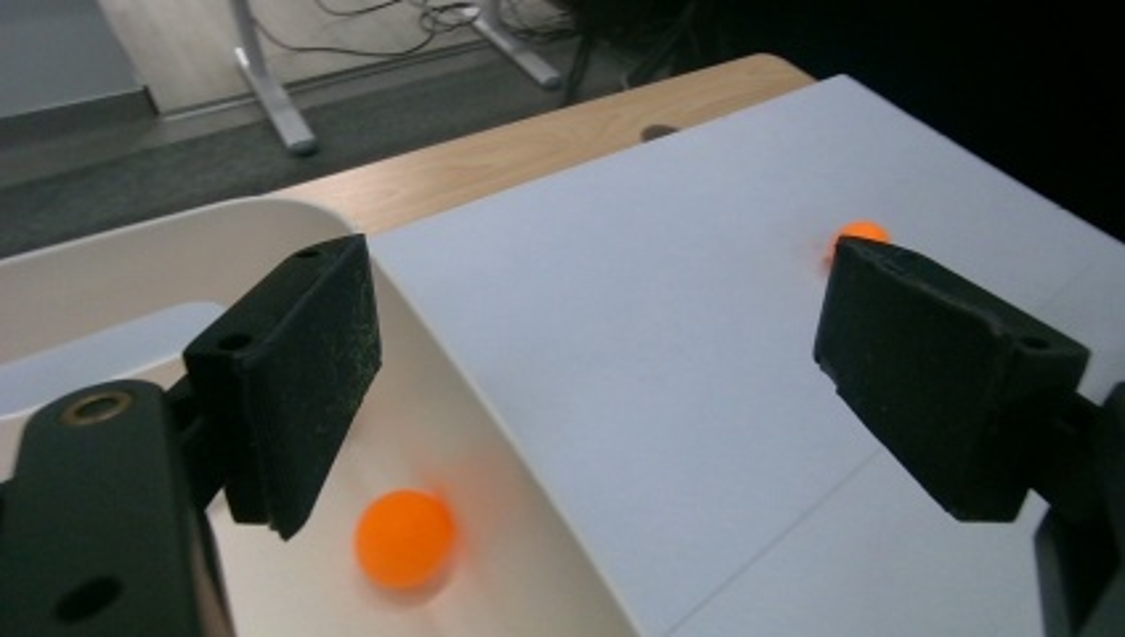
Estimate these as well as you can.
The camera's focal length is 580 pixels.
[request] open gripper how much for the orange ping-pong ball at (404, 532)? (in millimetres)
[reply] about 42 millimetres
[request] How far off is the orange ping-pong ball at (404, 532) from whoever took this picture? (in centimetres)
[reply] about 25.3 centimetres
